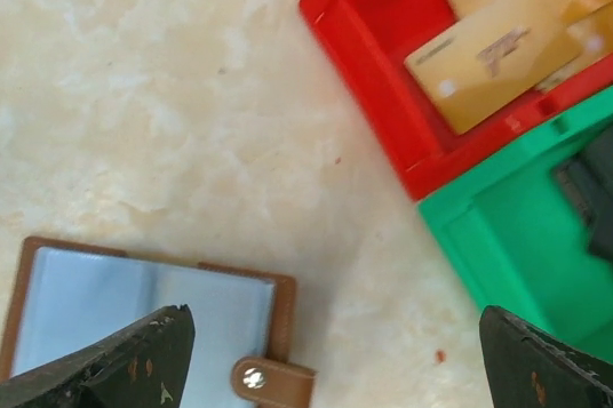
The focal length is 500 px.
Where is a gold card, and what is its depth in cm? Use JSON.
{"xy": [508, 45], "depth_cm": 27.6}
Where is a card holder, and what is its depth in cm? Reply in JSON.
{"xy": [269, 382], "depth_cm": 23.2}
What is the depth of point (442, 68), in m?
0.28
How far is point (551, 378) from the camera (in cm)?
9.8
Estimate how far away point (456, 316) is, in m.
0.27
